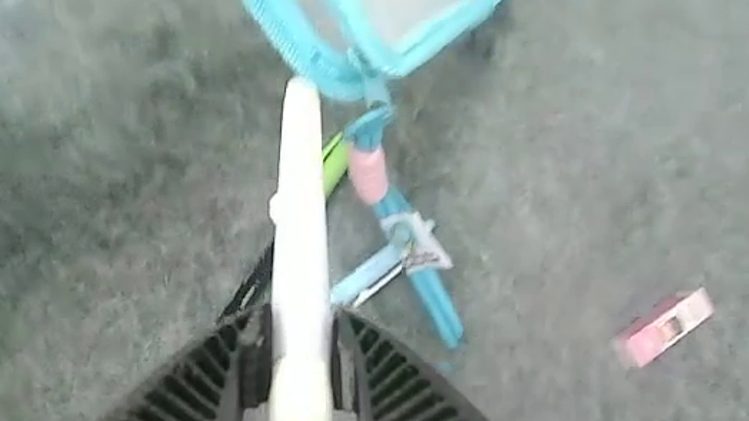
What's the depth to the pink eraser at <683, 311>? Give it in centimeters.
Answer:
~36.9 cm
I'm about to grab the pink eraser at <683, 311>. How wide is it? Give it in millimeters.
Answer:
~21 mm
